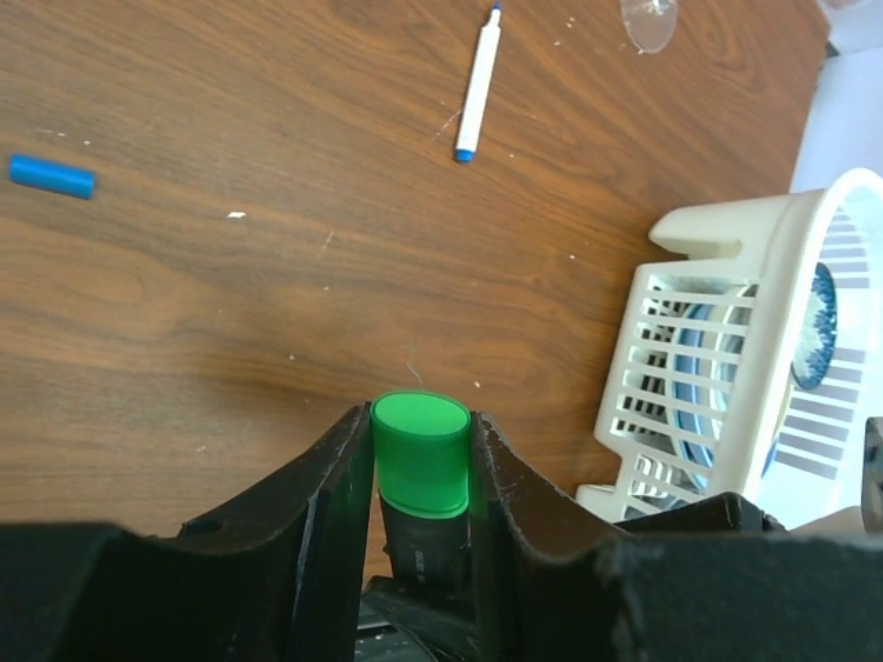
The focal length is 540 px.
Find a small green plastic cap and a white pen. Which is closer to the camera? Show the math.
Small green plastic cap: pixel (418, 428), depth ≈ 13.4 cm
White pen: pixel (486, 54), depth ≈ 36.7 cm
Comparison: 13.4 < 36.7
Closer: small green plastic cap
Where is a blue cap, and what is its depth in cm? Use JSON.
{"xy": [29, 171], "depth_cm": 23.2}
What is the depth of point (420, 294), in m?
0.374
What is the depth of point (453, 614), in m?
0.167
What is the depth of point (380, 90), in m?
0.332
